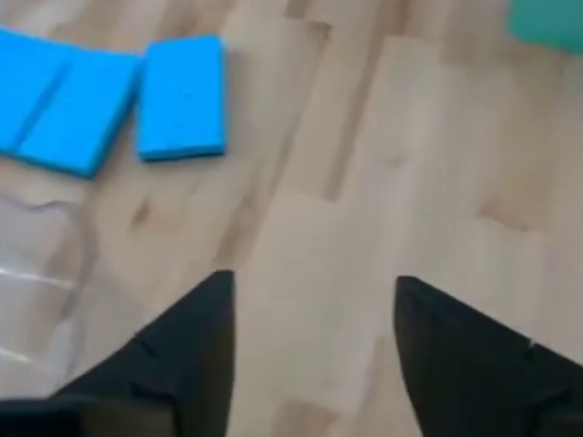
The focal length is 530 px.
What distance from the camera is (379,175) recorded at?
0.416m

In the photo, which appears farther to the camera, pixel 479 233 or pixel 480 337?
pixel 479 233

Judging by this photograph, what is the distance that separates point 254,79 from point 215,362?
1.313 ft

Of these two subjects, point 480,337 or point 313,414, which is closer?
point 480,337

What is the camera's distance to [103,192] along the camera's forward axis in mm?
407

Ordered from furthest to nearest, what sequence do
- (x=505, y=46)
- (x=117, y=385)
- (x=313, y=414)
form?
(x=505, y=46)
(x=313, y=414)
(x=117, y=385)

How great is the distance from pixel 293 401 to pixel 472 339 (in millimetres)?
287

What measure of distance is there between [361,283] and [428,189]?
0.310ft

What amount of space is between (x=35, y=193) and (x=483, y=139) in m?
0.359

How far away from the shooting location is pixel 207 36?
1.489 feet

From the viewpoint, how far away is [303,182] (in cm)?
41.2

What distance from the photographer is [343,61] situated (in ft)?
1.524

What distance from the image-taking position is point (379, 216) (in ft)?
1.315

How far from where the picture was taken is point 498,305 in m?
0.373

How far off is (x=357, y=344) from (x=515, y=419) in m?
0.304

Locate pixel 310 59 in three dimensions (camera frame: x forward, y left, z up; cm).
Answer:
(46.5, -1.6, 14.0)

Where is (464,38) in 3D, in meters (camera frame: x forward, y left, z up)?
(0.480, -0.156, 0.163)

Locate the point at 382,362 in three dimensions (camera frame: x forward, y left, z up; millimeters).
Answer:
(357, -60, -96)

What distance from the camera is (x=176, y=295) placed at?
37.4 centimetres

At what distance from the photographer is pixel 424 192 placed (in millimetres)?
410

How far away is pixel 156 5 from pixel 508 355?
500 millimetres

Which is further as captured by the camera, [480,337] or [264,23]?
[264,23]

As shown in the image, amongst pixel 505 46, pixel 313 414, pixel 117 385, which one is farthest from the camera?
pixel 505 46
